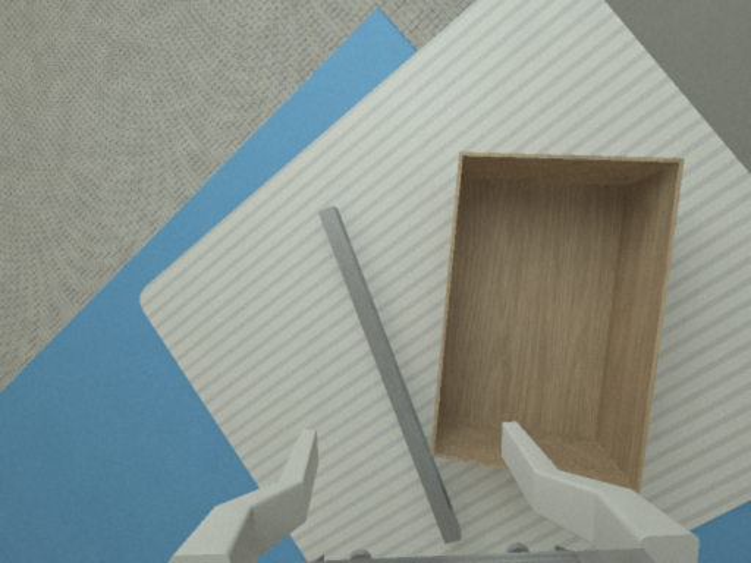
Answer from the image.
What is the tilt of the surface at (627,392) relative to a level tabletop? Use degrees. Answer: 90
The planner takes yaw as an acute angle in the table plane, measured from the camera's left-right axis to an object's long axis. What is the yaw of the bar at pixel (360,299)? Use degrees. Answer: 69
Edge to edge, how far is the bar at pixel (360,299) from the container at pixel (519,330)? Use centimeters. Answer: 1.4
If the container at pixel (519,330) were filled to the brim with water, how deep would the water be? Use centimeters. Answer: 6.4
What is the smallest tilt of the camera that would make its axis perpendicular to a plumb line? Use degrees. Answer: 78
